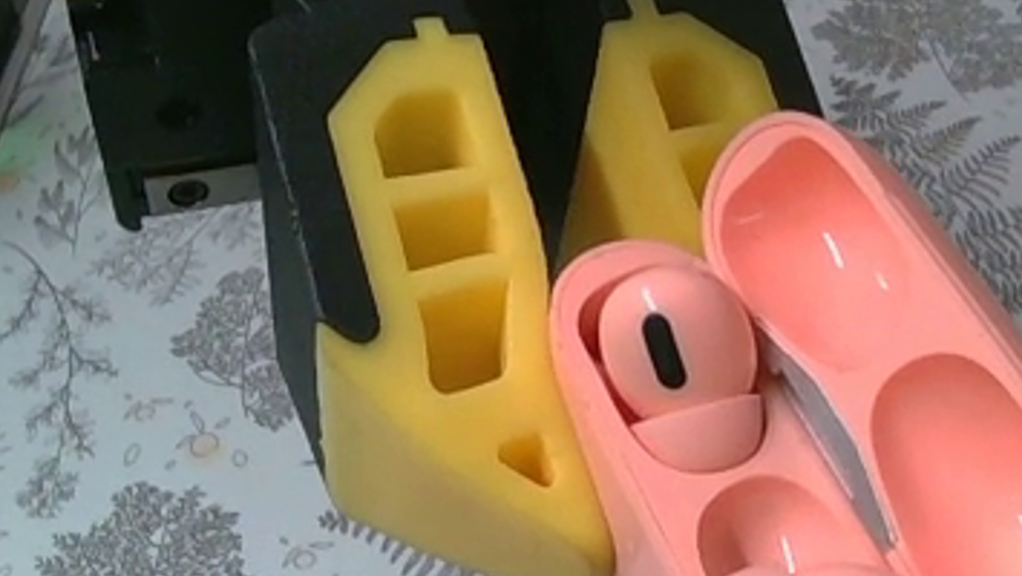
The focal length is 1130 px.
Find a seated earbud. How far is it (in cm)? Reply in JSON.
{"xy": [680, 352], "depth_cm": 10.5}
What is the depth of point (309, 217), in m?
0.116
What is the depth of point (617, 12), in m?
0.146
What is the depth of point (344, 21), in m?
0.128
